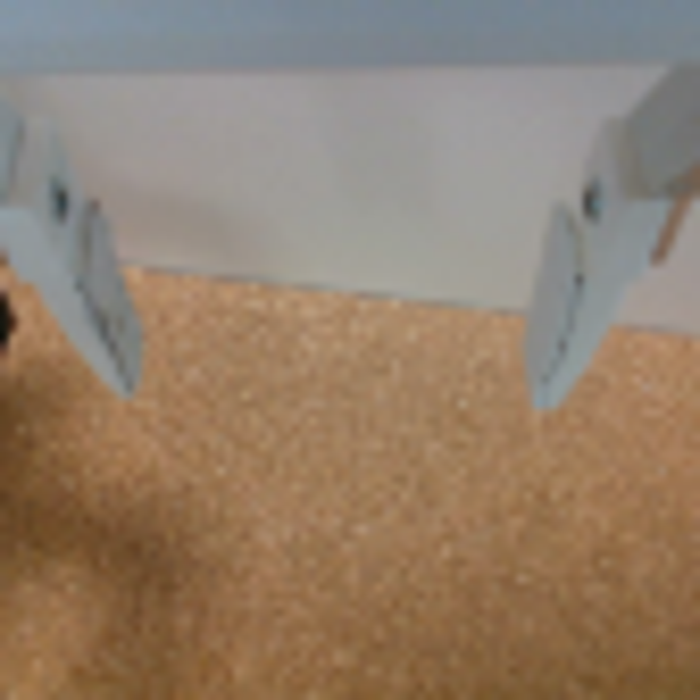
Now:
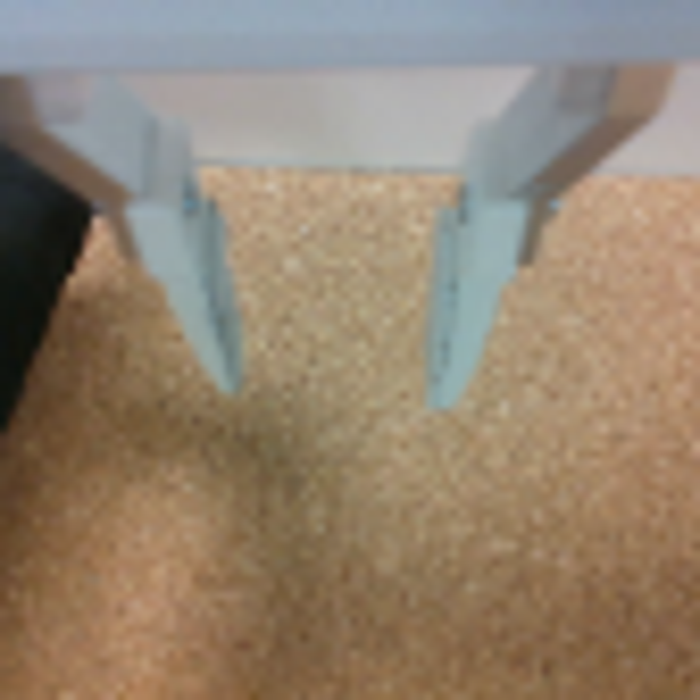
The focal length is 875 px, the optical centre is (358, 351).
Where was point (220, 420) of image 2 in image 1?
[110, 521]
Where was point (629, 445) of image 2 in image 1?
[467, 572]
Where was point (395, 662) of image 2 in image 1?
out of view
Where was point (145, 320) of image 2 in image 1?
[54, 418]
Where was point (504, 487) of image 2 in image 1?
[354, 604]
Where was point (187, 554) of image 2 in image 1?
[63, 649]
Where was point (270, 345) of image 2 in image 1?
[165, 451]
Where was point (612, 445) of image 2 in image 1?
[453, 571]
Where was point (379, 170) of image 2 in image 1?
[286, 286]
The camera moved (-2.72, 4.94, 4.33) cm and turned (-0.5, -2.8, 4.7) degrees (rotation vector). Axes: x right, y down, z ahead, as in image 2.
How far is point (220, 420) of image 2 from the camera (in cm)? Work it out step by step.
Same point in image 1: (110, 521)
Lens distortion: small
Corrected for the turn = (110, 521) rotated by (0.5, 2.8, -4.7) degrees = (170, 529)
Parallax in y = 529 − 420 = 109 px
Pixels from centre = 529 − 351 = 178 px
Depth = (focal length × move down − pixels from centre × move ahead) / parallax = (875 × 4.94 − 178 × 4.33) / 109 = (4322.5 − 770.74) / 109 = 3551.76 / 109 = 32.6 cm
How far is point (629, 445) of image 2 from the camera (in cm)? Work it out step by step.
Same point in image 1: (467, 572)
Lens distortion: small
Corrected for the turn = (467, 572) rotated by (0.5, 2.8, -4.7) degrees = (528, 554)
Parallax in y = 554 − 445 = 109 px
Pixels from centre = 554 − 351 = 203 px
Depth = (focal length × move down − pixels from centre × move ahead) / parallax = (875 × 4.94 − 203 × 4.33) / 109 = (4322.5 − 878.99) / 109 = 3443.51 / 109 = 31.6 cm
